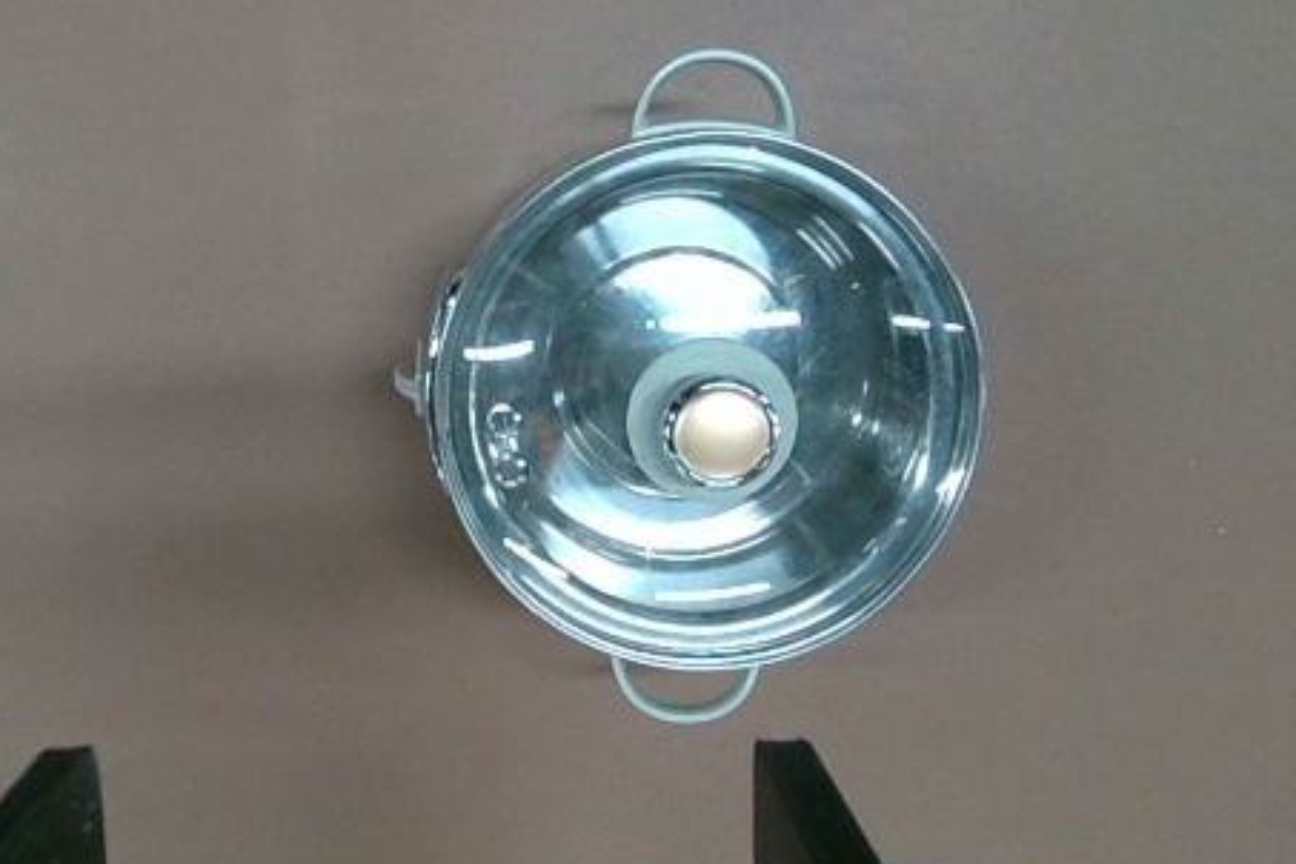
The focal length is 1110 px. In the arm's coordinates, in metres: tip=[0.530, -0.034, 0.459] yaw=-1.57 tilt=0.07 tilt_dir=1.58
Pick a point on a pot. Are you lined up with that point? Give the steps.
Pot: pixel (696, 384)
Going straight down, the gripper lands at: (529, 383)
Error right in the picture ≈ 0.071 m
Error up in the picture ≈ 0.016 m
Picture right, in the arm's axes = (cos(yaw), sin(yaw)) = (cos(-1.57), sin(-1.57)) = (0.001, -1.000)
Picture up, in the arm's axes = (-sin(yaw), cos(yaw)) = (1.000, 0.001)
Move = error right * picture right + error up * picture up = 0.071 * (0.001, -1.000) + 0.016 * (1.000, 0.001) = (0.016, -0.071) m
Target = tip + move = (0.530, -0.034) + (0.016, -0.071) = (0.546, -0.105) m
Length of the move = sqrt(0.016^2 + (-0.071)^2) = 0.073 m
Lined up (within 0.02 m)? 0.073 >= 0.02, so no
